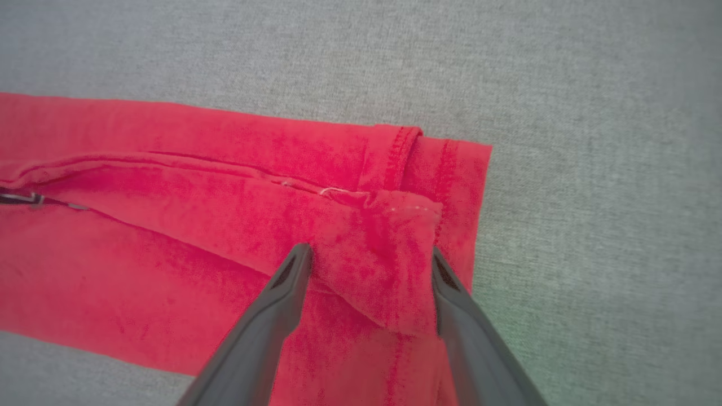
**Question:** What is the distance between the hem at pixel x=446, y=170 and point x=328, y=270, measured point to point? (in metres)
**Answer:** Straight line: 0.060 m.

**Question:** For this image, is the hem at pixel x=446, y=170 less than 0.084 m away from the camera?
**Answer:** no

**Question:** How far is point x=328, y=270 from where the picture was taken? (in metres)
**Answer:** Approximately 0.105 m.

**Question:** What's the 3D distance point x=640, y=238 to point x=136, y=320? (in metres)
**Answer:** ~0.226 m

**Question:** Find the distance between point x=412, y=67 and point x=613, y=211. (in metres)
**Answer:** Estimated: 0.112 m.

**Question:** camera to point x=549, y=149 distance pls
(in metres)
**Answer:** 0.125 m or so.

**Question:** Please determine whether point x=640, y=238 is closer to the camera than point x=412, y=67.
**Answer:** yes

**Question:** Checking: how far is point x=136, y=320 from my camera right now? (in metres)
**Answer:** It's 0.129 m away.

